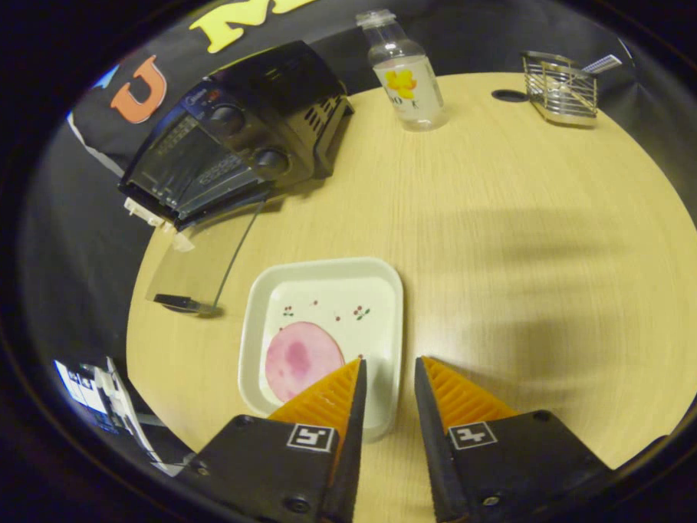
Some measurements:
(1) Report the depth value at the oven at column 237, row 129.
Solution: 174 millimeters
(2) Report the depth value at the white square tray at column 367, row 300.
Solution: 178 millimeters
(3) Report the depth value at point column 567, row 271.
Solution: 120 millimeters
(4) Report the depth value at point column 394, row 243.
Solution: 193 millimeters
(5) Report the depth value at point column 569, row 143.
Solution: 156 millimeters
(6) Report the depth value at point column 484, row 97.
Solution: 248 millimeters
